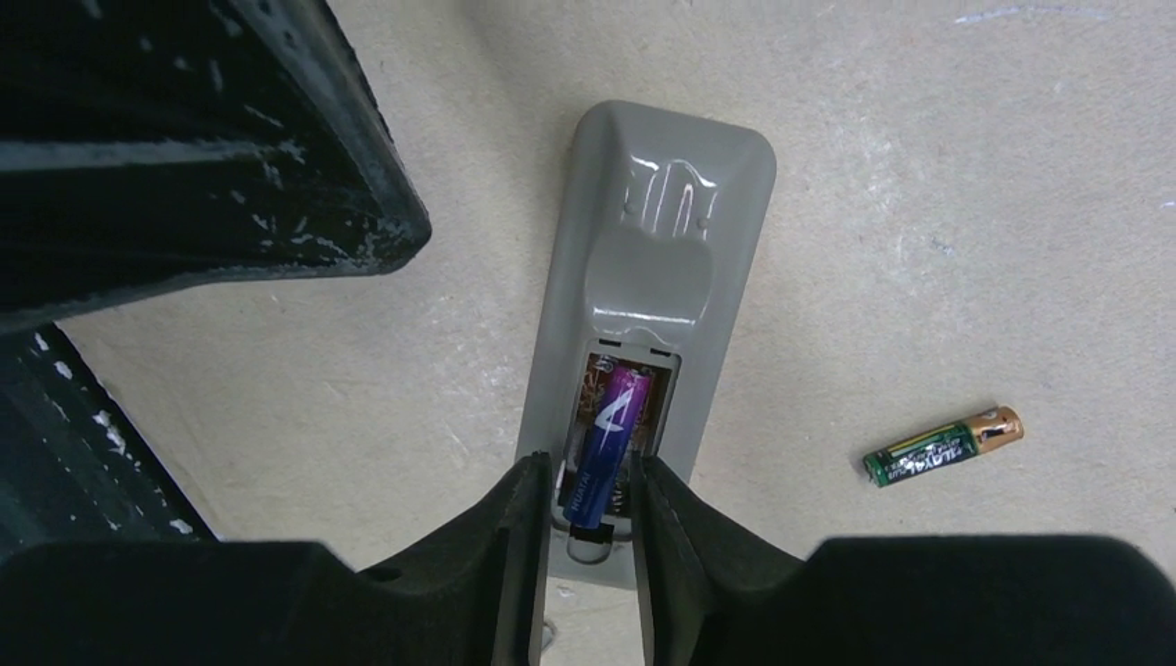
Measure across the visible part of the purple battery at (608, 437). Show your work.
Real span: about 4.4 cm
Edges: (577, 526), (633, 369)
Apparent span = sqrt((633 - 577)^2 + (526 - 369)^2) = 167 px
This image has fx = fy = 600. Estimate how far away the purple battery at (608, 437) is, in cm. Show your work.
Distance from the camera = focal length * real span / apparent span = 600 * 4.4 / 167 = 15.8 cm
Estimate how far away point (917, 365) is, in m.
0.172
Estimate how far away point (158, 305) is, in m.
0.169
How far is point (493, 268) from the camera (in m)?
0.165
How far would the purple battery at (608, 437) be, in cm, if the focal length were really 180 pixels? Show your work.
Distance from the camera = focal length * real span / apparent span = 180 * 4.4 / 167 = 4.7 cm
